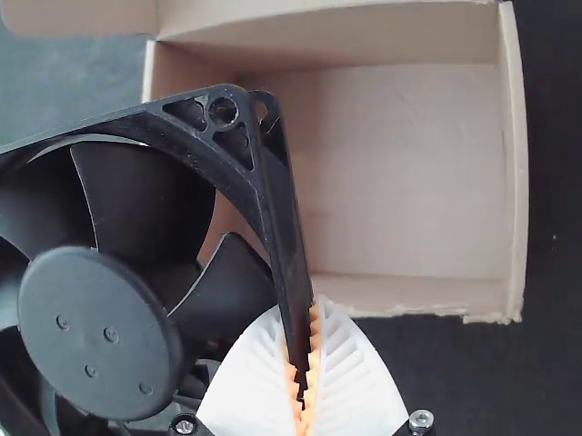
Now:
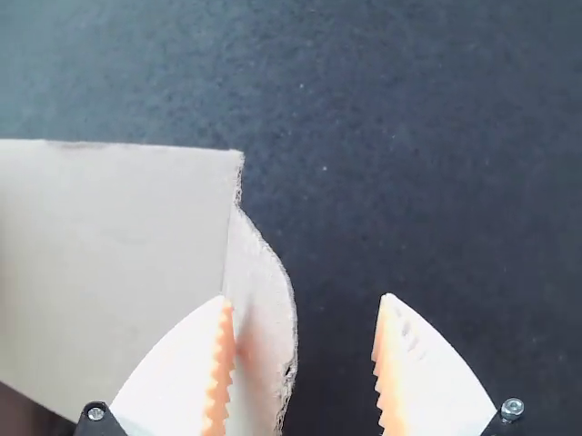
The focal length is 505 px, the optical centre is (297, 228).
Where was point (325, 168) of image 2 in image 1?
out of view
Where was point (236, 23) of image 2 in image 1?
out of view
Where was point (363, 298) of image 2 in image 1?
out of view
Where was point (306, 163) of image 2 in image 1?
out of view
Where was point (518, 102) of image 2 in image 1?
out of view
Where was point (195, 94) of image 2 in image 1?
out of view
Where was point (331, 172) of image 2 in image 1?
out of view
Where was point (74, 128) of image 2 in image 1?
out of view
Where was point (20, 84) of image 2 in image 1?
out of view
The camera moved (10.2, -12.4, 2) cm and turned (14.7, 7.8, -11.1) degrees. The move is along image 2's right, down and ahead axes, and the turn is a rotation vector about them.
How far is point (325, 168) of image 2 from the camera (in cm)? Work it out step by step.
In image 1: out of view, so can't triangulate
Estimated depth ≈ 29.8 cm
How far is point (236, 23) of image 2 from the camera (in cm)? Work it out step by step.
In image 1: out of view, so can't triangulate
Estimated depth ≈ 35.0 cm
